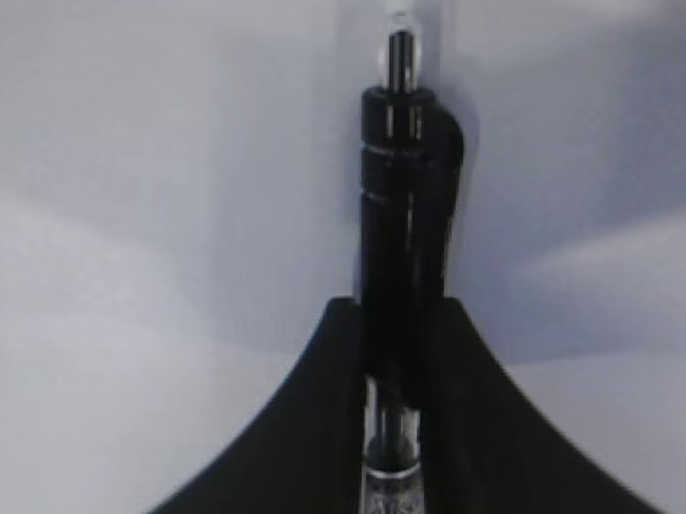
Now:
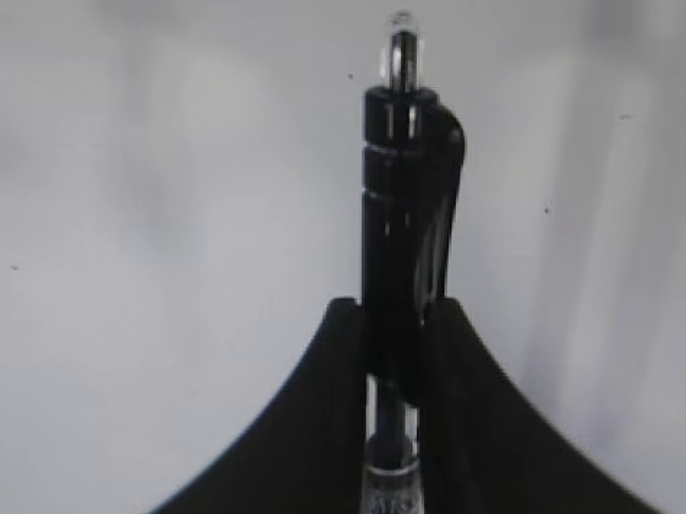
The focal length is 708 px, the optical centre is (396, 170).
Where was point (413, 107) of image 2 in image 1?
moved
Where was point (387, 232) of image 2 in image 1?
moved
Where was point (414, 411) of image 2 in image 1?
moved
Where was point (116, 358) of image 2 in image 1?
out of view
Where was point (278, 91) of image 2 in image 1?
out of view
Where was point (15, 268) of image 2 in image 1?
out of view
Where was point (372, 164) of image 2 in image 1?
moved
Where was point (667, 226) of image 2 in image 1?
out of view
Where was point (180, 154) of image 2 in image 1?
out of view
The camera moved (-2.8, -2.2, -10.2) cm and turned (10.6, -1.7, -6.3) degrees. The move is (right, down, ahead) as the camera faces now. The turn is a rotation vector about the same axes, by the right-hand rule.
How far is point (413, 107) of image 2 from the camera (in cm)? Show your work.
Same point in image 1: it moved, so can't triangulate
Estimated depth ≈ 10.3 cm
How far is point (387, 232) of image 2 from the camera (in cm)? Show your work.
Same point in image 1: it moved, so can't triangulate
Estimated depth ≈ 10.7 cm
